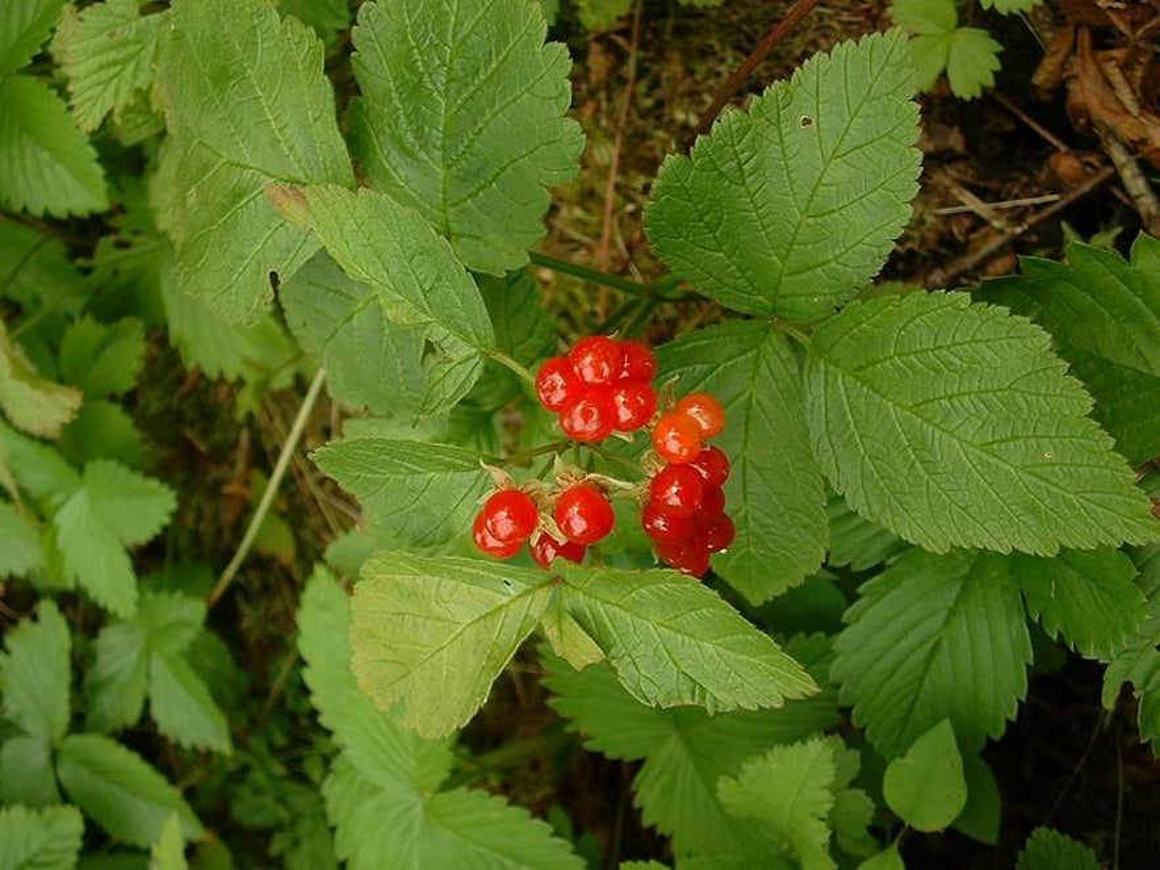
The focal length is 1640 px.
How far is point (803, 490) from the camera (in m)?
0.267
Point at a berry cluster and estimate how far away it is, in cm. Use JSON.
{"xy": [599, 388], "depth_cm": 23.5}
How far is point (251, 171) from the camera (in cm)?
27.8
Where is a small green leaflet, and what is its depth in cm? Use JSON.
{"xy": [798, 185], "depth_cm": 25.5}
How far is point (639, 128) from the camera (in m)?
0.342
